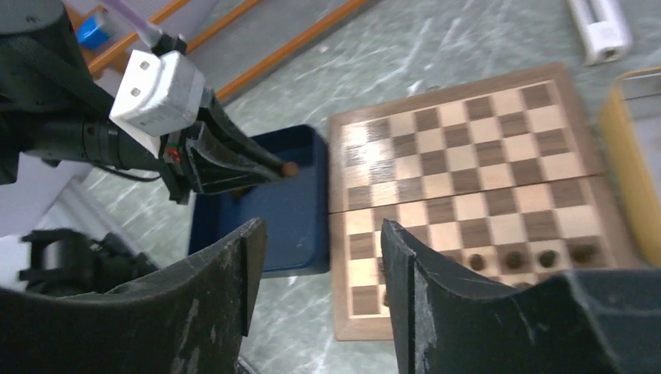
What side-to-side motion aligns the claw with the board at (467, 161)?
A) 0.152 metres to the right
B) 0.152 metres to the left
A
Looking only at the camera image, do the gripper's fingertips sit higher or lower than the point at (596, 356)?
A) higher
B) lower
A
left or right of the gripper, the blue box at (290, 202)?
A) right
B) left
B
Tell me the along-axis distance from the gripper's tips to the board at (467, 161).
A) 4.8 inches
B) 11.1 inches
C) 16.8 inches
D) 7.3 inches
D
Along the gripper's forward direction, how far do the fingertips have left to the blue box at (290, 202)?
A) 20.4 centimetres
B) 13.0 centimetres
A
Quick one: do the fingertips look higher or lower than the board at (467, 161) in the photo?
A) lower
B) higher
A
